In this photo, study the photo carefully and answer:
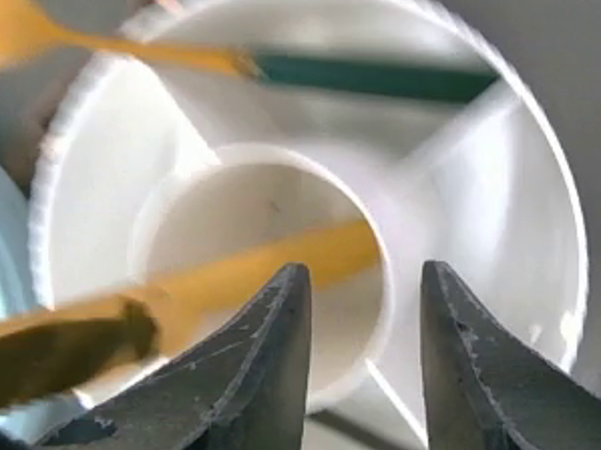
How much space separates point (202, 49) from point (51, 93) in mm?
126

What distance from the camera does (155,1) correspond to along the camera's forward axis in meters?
0.31

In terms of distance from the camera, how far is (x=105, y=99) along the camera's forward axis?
223mm

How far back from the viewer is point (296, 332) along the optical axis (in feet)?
0.39

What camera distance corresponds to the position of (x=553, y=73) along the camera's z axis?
0.879ft

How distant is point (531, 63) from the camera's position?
0.27 metres

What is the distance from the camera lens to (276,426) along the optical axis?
0.10 m

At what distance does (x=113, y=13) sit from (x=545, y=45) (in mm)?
168

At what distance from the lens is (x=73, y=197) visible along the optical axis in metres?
0.23

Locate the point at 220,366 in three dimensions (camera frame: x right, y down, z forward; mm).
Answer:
(-9, 17, 95)

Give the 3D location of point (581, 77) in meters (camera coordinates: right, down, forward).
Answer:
(0.099, -0.052, 0.265)

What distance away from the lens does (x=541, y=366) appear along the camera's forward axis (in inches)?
3.68

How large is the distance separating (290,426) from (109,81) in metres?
0.14

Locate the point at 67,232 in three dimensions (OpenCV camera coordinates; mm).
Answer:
(-66, 2, 232)

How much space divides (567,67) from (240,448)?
22.9 centimetres

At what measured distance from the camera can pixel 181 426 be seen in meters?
0.08
